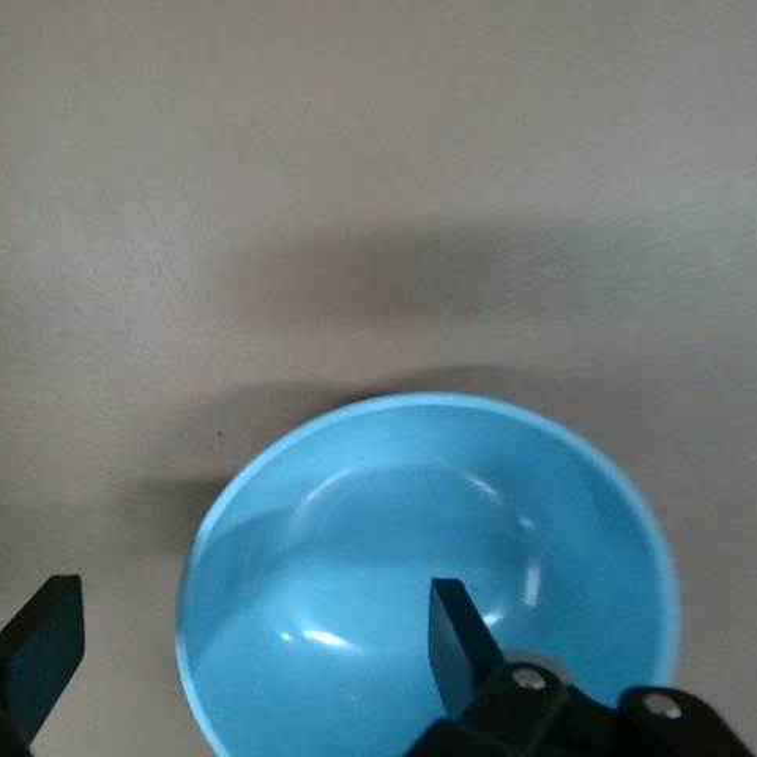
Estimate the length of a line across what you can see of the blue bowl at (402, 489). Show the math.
Actual span ≈ 14.0 cm
Opposite edges: (177, 628), (651, 513)
Apparent span = √((651 - 177)² + (628 - 513)²) = 488 px
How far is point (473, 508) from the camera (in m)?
0.199
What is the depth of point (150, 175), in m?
0.189
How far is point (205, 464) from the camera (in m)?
0.203
